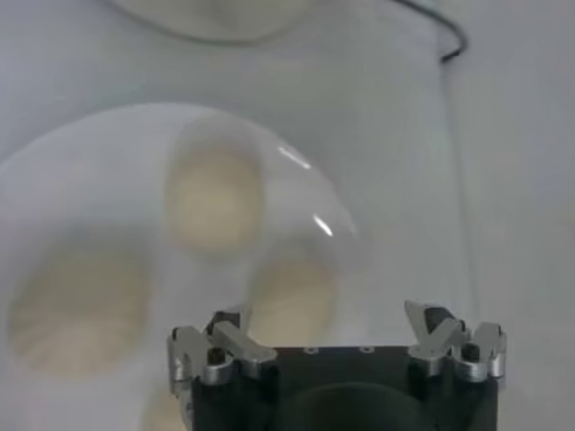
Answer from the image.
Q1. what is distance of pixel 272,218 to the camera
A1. ~346 millimetres

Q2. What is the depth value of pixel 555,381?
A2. ~375 millimetres

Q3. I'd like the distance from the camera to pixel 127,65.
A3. ~318 millimetres

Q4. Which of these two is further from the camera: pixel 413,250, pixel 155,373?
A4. pixel 413,250

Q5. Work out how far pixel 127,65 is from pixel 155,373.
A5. ~240 millimetres

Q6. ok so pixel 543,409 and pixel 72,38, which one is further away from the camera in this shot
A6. pixel 543,409

